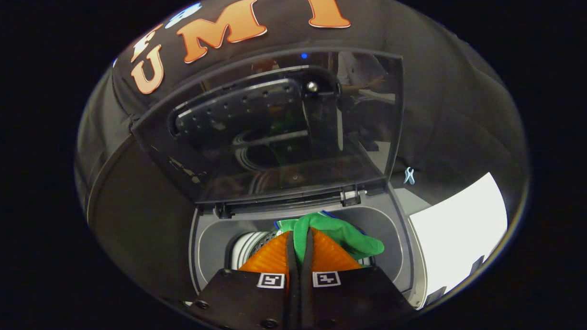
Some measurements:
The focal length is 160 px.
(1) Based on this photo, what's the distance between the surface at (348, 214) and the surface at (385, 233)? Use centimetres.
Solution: 7.5 centimetres
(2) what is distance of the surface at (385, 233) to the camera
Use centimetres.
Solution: 20.1 centimetres
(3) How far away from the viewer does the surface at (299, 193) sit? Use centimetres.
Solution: 23.6 centimetres
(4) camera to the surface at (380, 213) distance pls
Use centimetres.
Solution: 20.7 centimetres
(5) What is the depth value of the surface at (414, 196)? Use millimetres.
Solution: 775 millimetres
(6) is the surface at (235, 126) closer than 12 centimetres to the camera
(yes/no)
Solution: No
